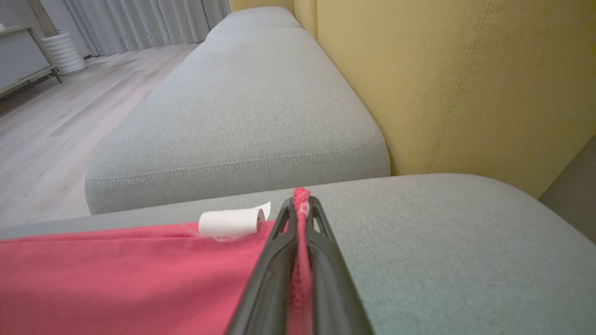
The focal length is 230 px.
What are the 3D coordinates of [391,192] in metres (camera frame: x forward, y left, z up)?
(0.255, -0.104, -0.008)

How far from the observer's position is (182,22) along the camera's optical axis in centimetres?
270.0

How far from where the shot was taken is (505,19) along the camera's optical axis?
0.23 metres

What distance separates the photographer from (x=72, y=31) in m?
2.48

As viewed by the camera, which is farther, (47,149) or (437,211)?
(47,149)

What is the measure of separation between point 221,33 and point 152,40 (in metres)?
2.40

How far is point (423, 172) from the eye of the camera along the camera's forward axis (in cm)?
37.7

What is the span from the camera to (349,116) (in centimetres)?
42.2

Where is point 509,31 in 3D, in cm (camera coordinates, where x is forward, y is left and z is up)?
(23.1, -22.6, 16.6)

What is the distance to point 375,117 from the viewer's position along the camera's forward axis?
475 mm

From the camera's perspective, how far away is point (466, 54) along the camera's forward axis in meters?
0.26

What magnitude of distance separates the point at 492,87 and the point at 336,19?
2.129ft

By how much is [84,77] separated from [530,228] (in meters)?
3.13

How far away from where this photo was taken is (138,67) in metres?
2.17

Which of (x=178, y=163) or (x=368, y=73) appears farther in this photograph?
(x=368, y=73)

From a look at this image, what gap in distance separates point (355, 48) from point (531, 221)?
529 mm

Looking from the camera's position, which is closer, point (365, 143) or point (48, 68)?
point (365, 143)
